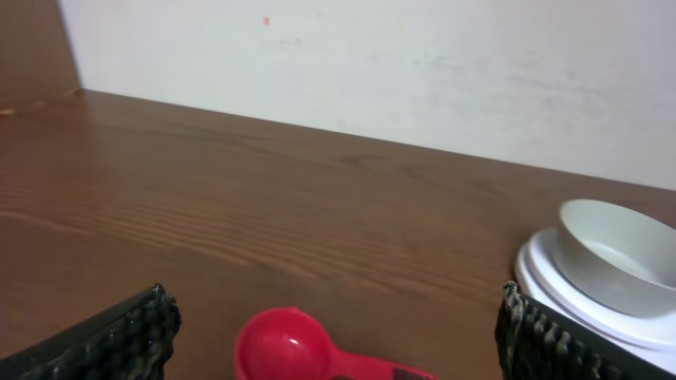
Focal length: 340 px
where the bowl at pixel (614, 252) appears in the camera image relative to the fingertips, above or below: above
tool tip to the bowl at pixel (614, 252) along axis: 21cm
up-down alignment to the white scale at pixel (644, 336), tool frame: down by 15cm
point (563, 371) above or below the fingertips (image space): below
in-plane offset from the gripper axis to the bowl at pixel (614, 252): right by 28cm / down by 14cm
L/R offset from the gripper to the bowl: right by 28cm
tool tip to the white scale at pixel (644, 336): 32cm
